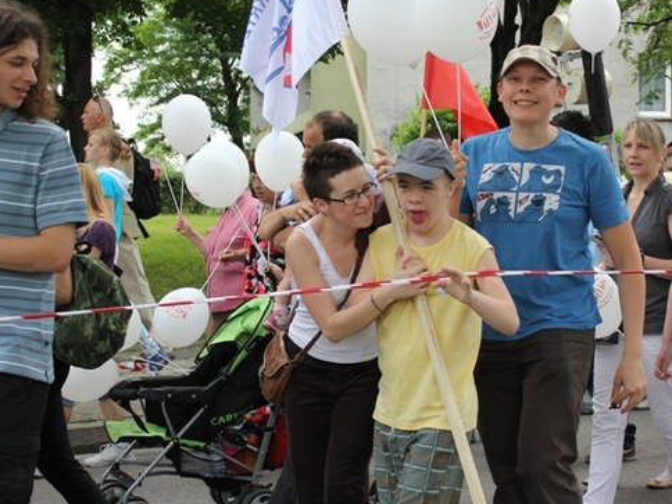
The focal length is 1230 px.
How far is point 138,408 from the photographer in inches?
364

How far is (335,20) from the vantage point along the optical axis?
4.67 m

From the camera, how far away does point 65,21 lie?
14159 millimetres

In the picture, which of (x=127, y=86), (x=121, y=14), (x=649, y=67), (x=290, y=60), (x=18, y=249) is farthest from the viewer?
(x=127, y=86)

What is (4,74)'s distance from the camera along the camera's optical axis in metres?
3.79

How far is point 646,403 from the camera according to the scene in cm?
969

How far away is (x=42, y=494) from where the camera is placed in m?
7.06

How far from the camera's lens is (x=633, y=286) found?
178 inches

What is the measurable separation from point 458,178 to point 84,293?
1.38m

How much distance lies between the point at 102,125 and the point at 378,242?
459 centimetres

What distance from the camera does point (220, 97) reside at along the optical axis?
4074 centimetres

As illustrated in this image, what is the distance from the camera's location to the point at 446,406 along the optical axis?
155 inches

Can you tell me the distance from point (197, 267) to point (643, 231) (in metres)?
11.1

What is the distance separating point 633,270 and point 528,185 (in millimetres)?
504

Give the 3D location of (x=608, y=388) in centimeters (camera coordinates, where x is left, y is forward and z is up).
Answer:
(-142, 638, -71)

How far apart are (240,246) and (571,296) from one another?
391cm

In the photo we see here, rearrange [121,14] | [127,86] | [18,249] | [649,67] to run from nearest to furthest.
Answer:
[18,249]
[121,14]
[649,67]
[127,86]

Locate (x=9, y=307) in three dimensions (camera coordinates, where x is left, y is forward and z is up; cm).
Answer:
(101, 380, -17)

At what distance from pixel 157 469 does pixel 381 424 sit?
230cm

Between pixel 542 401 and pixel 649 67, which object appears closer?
pixel 542 401

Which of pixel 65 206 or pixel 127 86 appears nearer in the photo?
pixel 65 206

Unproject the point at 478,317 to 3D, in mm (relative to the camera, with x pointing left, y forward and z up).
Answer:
(-473, 4076, -217)

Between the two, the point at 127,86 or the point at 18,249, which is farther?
the point at 127,86
